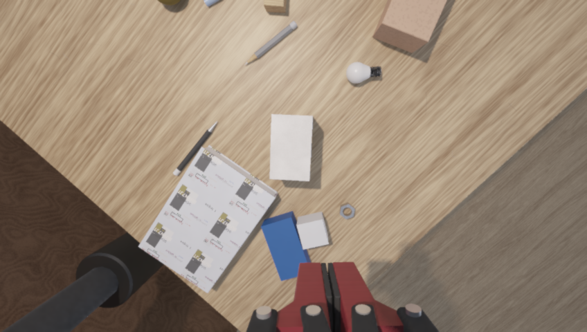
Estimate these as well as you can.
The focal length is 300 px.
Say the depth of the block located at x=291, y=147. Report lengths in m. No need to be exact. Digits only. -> 0.35
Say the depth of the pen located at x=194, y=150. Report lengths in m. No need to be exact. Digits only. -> 0.42
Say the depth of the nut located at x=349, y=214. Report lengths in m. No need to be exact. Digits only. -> 0.42
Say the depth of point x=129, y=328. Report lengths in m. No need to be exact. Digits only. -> 0.60
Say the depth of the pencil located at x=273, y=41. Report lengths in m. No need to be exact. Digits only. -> 0.39
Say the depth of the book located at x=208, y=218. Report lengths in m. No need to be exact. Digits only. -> 0.41
